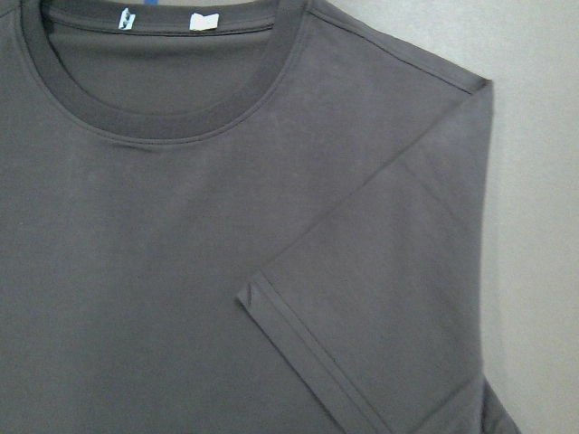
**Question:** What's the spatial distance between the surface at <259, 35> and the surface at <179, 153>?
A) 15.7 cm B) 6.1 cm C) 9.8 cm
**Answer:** C)

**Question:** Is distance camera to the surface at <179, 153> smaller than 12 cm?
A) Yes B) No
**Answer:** B)

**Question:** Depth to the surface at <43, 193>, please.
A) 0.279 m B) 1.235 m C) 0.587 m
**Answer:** A)

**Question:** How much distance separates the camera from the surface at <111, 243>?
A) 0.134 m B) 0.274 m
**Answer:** B)

